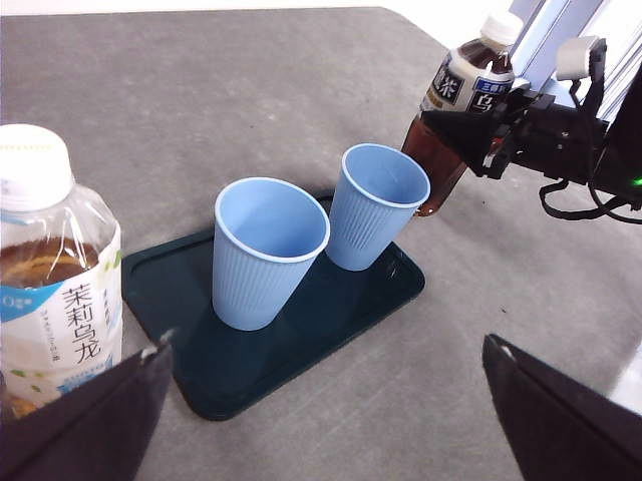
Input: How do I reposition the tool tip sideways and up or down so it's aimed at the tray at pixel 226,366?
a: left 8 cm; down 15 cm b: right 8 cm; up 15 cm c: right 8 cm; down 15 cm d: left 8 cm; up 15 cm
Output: a
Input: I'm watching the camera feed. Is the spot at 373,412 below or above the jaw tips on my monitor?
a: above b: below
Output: b
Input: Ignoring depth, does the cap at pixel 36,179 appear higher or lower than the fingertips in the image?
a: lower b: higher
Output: b
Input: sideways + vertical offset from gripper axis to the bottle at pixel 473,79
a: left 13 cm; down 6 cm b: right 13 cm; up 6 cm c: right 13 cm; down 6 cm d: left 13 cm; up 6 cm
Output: b
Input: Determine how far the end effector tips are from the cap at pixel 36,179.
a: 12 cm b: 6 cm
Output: a
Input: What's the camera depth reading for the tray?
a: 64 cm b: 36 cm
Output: b
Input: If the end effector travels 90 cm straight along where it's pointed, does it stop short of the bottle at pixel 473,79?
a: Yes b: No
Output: b
